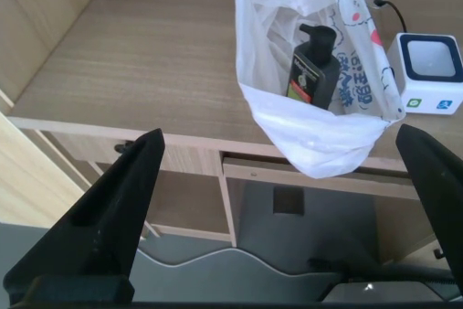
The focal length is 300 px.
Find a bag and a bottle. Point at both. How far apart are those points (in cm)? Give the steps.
Bag: pixel (325, 139), depth ≈ 35.4 cm
Bottle: pixel (315, 71), depth ≈ 37.7 cm
Difference across the image ≈ 8.6 cm
Depth difference = 37.7 − 35.4 = 2.3 cm
Total distance = √(difference across the image² + depth difference²) = √(8.6² + 2.3²) = 8.9 cm
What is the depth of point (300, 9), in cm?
54.1
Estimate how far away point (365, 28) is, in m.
0.41
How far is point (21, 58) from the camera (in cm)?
46.6
